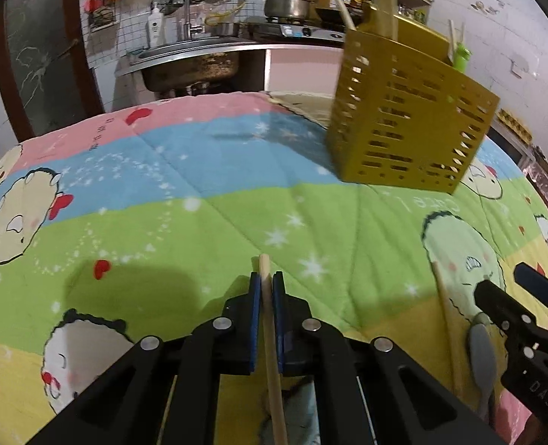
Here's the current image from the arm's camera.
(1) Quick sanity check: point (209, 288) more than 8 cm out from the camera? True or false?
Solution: True.
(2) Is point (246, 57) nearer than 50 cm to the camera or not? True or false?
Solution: False.
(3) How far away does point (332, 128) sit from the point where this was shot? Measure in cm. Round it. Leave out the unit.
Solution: 22
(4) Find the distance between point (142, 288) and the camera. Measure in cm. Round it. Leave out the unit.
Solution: 12
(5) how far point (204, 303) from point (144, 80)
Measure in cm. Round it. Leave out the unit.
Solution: 103
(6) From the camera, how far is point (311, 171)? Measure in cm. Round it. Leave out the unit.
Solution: 20
